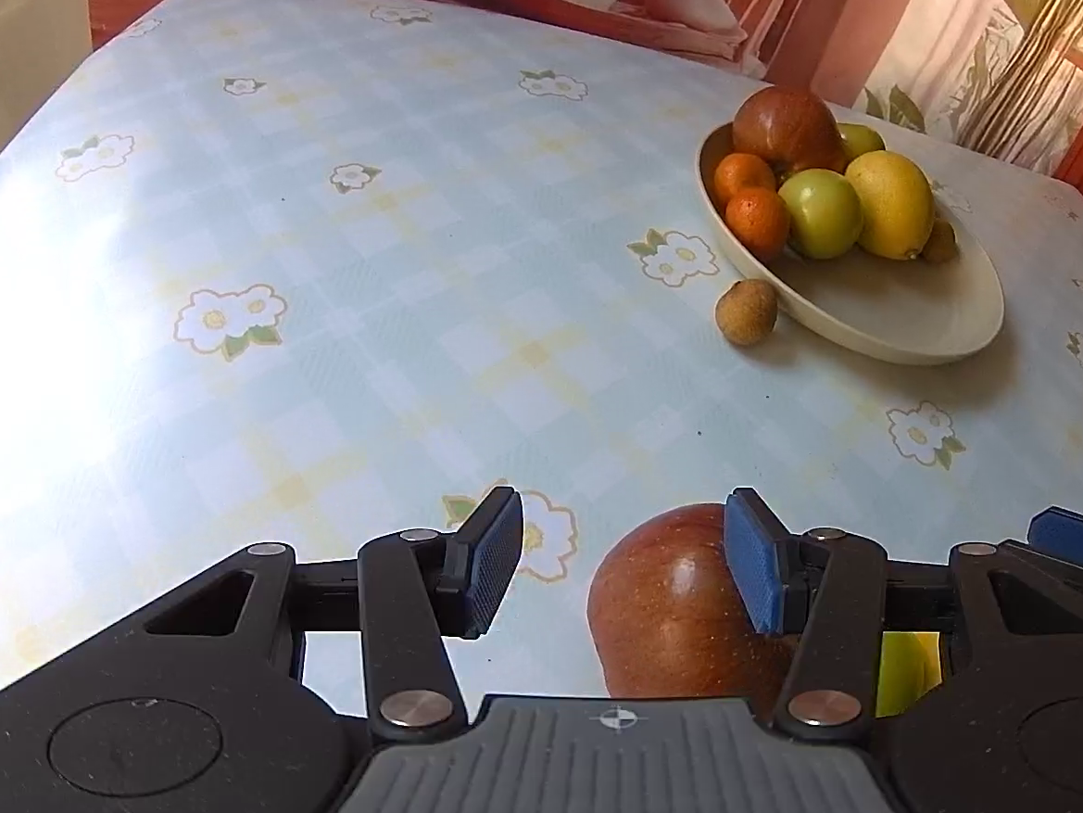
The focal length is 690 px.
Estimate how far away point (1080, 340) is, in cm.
41.1
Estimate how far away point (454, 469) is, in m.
0.23
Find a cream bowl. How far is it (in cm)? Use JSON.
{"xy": [912, 316], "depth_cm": 35.5}
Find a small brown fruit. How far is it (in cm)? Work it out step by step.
Location: (746, 311)
Endpoints: (724, 337), (773, 287)
Apparent size = √((773 − 724)² + (337 − 287)²) = 70 px
Physical size ≈ 3.1 cm
Depth = focal length × physical size / apparent size = 690 × 3.1 / 70 = 30.6 cm
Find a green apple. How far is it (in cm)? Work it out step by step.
Location: (822, 210)
Endpoints: (814, 169), (831, 259)
Apparent size = √((831 − 814)² + (259 − 169)²) = 92 px
Physical size ≈ 4.7 cm
Depth = focal length × physical size / apparent size = 690 × 4.7 / 92 = 35.2 cm
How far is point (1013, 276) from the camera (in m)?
0.44
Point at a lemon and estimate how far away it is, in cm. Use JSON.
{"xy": [891, 203], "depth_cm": 34.8}
